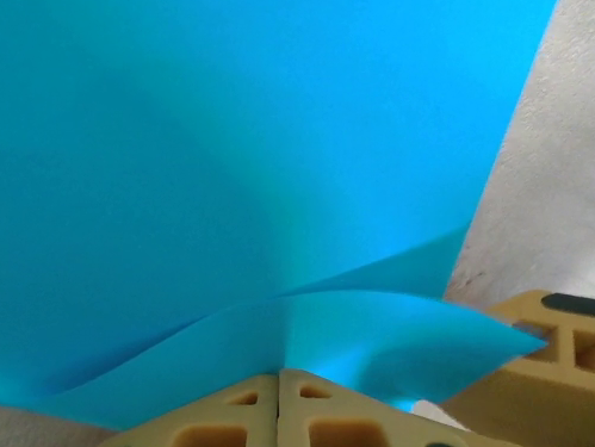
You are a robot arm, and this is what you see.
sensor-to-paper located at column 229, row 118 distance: 59 millimetres
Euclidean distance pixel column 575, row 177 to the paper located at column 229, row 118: 120 millimetres
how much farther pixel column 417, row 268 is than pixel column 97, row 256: 50 millimetres
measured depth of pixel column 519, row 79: 95 millimetres
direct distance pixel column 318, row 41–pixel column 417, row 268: 62 millimetres
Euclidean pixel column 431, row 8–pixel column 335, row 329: 61 millimetres
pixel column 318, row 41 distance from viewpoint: 61 millimetres
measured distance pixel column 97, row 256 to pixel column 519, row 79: 86 millimetres
